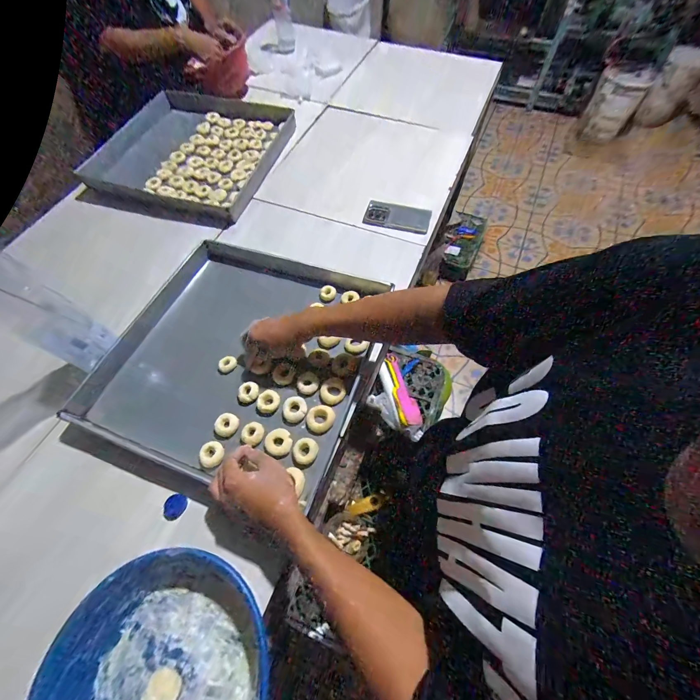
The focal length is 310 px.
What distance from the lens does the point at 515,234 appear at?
212.4 cm

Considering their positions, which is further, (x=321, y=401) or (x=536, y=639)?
(x=321, y=401)

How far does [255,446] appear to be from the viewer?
0.535m

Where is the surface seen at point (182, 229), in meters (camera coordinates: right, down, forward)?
(-0.446, -0.321, 0.829)

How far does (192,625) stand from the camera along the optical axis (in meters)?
0.430

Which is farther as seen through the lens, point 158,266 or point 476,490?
point 158,266

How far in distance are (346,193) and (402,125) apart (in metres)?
0.438

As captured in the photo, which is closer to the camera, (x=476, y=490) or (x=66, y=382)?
(x=476, y=490)

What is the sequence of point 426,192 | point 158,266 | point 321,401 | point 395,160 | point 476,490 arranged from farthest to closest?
point 426,192 → point 395,160 → point 158,266 → point 321,401 → point 476,490

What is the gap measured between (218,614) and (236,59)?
1449 mm

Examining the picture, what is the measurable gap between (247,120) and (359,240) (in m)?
0.607

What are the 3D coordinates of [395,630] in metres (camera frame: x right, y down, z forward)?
(0.049, 0.301, 0.335)

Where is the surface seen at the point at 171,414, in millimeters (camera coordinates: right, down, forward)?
(-408, 147, 711)

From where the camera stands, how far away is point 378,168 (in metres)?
1.320

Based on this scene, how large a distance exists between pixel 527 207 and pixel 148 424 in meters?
2.626

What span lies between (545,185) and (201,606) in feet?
9.678

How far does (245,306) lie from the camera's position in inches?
29.32

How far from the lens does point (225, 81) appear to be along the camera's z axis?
998 mm

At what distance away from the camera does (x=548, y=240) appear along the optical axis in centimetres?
206.1

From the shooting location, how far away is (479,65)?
100.1 cm

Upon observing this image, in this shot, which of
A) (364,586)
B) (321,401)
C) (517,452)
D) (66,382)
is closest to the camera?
(517,452)

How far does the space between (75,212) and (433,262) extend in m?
1.558

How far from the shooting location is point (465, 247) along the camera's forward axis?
1872 millimetres
